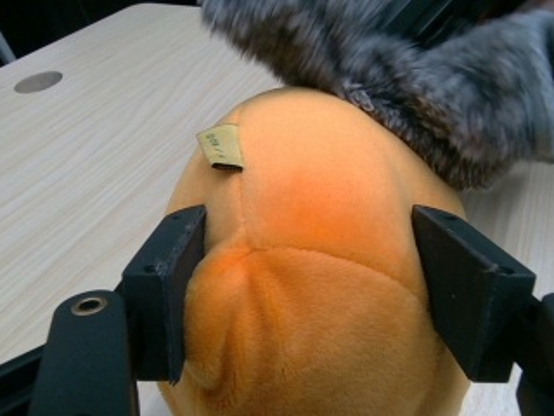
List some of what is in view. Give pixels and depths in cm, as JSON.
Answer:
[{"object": "toy", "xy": [315, 260], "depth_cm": 7.7}, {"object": "small tag", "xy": [220, 146], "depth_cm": 9.3}, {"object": "cloth", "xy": [428, 96], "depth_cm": 11.4}]

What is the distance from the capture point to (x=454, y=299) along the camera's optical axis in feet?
0.255

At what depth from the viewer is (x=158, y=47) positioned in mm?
443

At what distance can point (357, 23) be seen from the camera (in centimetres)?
11.8

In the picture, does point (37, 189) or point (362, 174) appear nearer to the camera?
point (362, 174)

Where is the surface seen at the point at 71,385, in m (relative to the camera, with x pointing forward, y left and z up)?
(0.046, 0.025, -0.022)

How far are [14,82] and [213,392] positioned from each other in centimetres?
46.8

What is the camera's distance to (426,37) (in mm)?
125

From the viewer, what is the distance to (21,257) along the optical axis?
227mm

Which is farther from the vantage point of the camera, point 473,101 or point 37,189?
point 37,189

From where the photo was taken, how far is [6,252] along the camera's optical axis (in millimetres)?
232

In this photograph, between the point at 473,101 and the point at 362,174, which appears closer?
the point at 362,174

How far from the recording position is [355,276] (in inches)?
3.03

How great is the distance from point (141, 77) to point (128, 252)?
0.238 metres

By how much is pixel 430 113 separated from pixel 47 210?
25.0 centimetres

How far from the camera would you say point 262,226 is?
0.080 metres

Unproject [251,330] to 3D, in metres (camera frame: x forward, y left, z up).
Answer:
(0.073, 0.005, -0.024)
